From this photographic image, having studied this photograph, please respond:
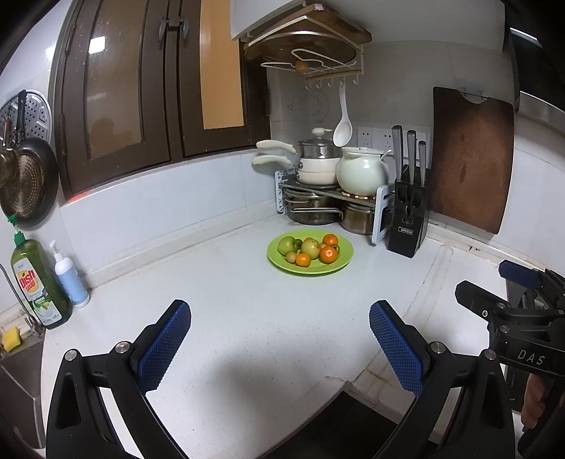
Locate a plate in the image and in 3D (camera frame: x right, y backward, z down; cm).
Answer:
(311,270), at (6.9, -47.7, 6.8)

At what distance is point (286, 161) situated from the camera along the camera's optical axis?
2.272 ft

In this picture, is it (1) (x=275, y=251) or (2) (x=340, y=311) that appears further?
(1) (x=275, y=251)

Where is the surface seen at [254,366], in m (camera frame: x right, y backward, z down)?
(-0.038, -0.286, 0.191)

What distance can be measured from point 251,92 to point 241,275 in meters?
0.663

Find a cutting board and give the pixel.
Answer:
(471,159)

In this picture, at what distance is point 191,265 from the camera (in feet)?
1.779

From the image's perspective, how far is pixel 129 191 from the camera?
47.4 centimetres

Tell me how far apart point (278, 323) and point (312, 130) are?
60.8 cm

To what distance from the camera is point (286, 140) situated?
0.767 m

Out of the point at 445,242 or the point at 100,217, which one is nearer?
the point at 100,217

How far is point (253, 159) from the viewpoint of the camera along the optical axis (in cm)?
68.0

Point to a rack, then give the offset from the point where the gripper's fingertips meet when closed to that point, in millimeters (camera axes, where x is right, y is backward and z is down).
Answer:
(317, 192), offset (116, -516, -178)

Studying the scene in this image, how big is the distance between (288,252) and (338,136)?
40.7 centimetres

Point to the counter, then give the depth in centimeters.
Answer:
(226, 317), 38.0 centimeters

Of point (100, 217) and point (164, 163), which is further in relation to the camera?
point (164, 163)

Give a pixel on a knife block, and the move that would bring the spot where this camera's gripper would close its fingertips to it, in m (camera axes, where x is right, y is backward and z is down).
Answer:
(405, 219), offset (0.328, -0.367, -0.087)

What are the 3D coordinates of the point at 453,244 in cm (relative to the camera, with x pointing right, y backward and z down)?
(55.7, -53.6, 1.6)

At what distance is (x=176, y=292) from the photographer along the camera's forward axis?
1.456ft

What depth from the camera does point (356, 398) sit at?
0.769 feet

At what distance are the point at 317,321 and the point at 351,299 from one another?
0.091m

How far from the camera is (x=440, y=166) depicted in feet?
1.594
